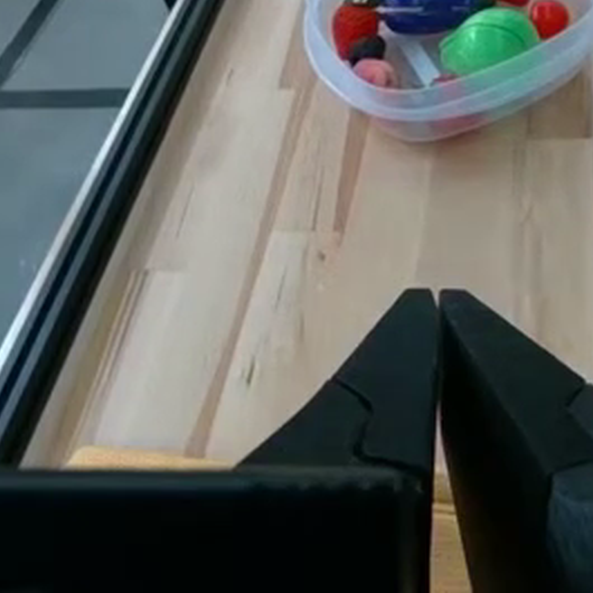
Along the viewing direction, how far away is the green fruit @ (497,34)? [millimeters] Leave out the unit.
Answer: 414
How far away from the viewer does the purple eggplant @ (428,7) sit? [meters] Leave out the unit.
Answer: 0.47
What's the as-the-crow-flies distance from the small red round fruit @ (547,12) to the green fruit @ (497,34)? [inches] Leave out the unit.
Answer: 2
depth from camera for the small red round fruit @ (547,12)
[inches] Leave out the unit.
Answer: 17
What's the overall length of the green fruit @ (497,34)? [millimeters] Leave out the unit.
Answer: 54
